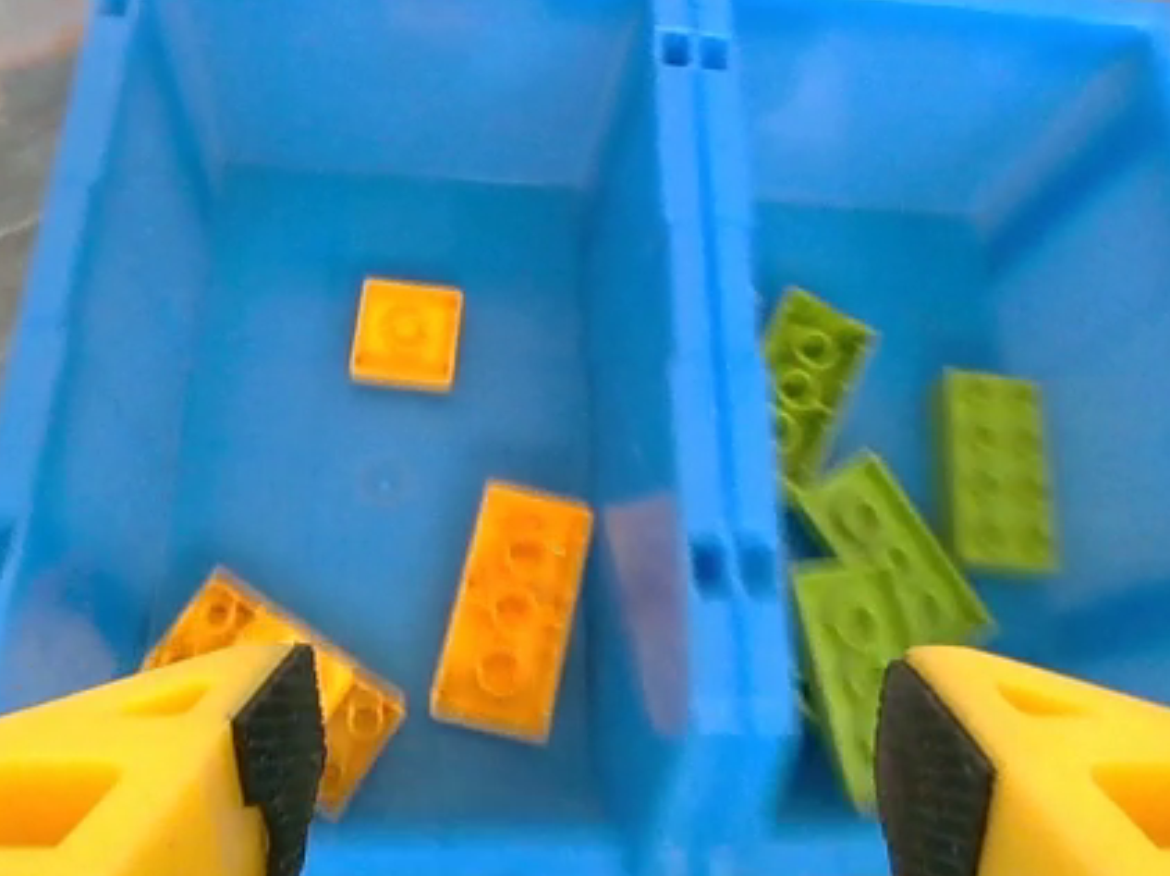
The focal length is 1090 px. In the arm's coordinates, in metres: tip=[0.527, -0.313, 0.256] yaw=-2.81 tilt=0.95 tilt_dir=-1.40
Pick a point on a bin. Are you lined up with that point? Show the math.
Bin: at (669, 181)
Where the gripper would land, going straight down: (432, 808)
Offset right in the picture ~ 0.043 m
Offset up in the picture ~ 0.137 m
Picture right, in the arm's axes = (cos(yaw), sin(yaw)) = (cos(-2.81), sin(-2.81)) = (-0.946, -0.326)
Picture up, in the arm's axes = (-sin(yaw), cos(yaw)) = (0.326, -0.946)
Move = offset right * picture right + offset up * picture up = 0.043 * (-0.946, -0.326) + 0.137 * (0.326, -0.946) = (0.004, -0.144) m
Goal = tip + move = (0.527, -0.313) + (0.004, -0.144) = (0.531, -0.457) m
Length of the move = sqrt(0.004**2 + (-0.144)**2) = 0.144 m
Lined up (within 0.02 m)? 0.144 >= 0.02, so no
